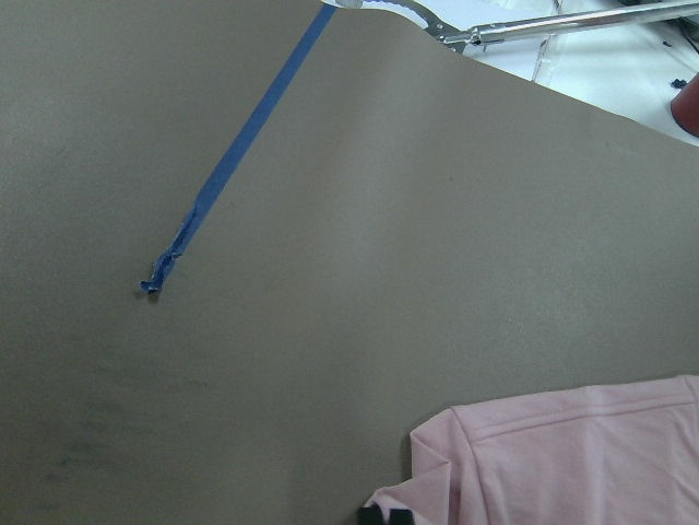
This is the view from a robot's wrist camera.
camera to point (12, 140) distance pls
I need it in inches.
10.5 inches
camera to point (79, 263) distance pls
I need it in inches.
9.4 inches
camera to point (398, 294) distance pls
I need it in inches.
10.3 inches
